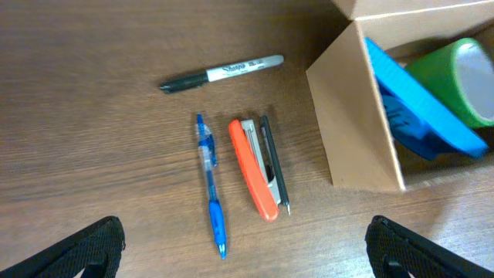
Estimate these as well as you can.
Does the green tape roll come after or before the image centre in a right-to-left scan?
before
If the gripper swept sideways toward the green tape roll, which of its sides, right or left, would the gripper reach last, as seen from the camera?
right
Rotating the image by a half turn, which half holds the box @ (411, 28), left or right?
left
